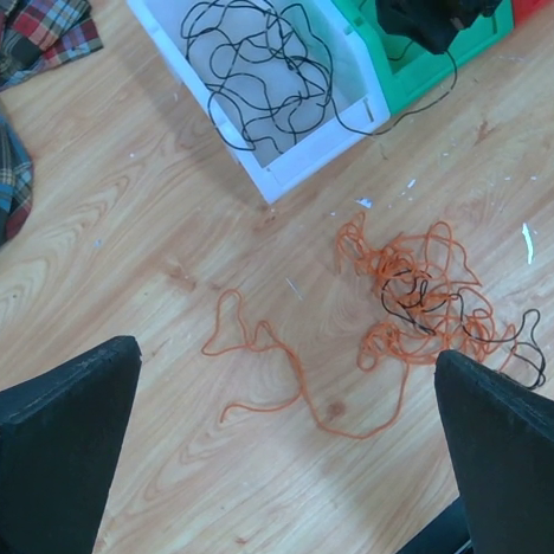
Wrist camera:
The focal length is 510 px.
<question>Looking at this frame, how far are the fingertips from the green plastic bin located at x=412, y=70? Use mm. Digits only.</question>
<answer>330</answer>
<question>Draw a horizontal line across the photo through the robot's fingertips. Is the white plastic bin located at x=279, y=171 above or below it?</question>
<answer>Above.</answer>
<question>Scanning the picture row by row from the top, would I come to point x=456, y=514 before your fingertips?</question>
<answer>No.</answer>
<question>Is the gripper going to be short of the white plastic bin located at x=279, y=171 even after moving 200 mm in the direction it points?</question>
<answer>Yes.</answer>
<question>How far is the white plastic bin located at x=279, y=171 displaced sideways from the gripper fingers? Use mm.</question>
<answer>left: 10</answer>
